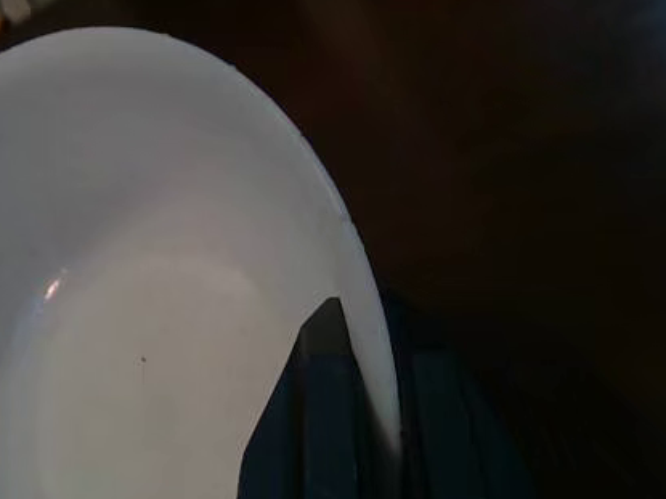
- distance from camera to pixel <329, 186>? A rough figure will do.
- It's roughly 8 cm from the lens.
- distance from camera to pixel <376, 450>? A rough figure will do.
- It's roughly 8 cm from the lens.
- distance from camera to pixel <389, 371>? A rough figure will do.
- It's roughly 8 cm from the lens.
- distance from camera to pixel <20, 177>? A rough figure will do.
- It's roughly 14 cm from the lens.
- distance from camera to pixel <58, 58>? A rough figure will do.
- It's roughly 12 cm from the lens.
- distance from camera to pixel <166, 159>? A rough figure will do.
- It's roughly 13 cm from the lens.
